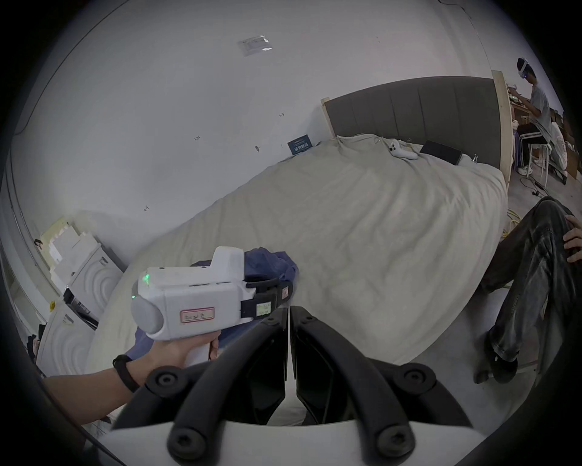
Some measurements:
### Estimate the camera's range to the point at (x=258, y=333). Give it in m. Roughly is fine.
0.07m

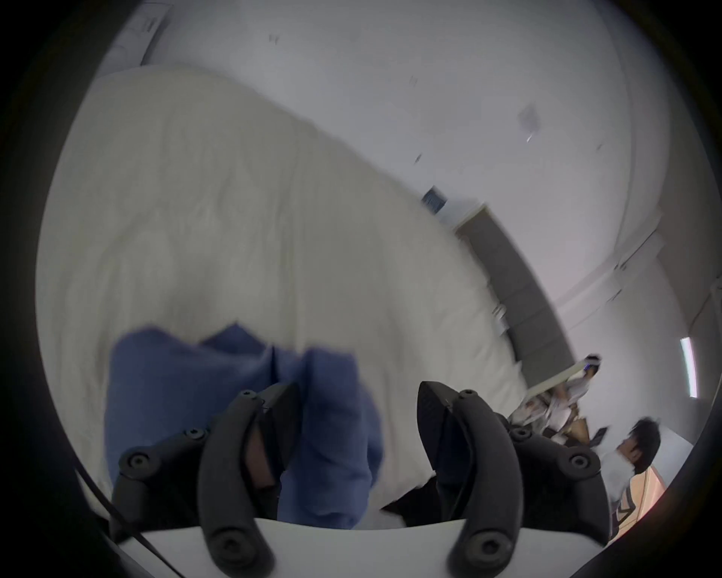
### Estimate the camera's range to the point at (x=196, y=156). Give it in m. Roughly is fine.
0.20m

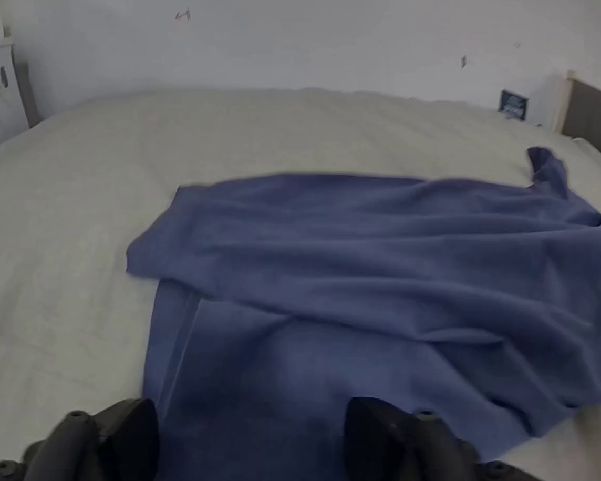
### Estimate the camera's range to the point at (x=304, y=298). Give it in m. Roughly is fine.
0.16m

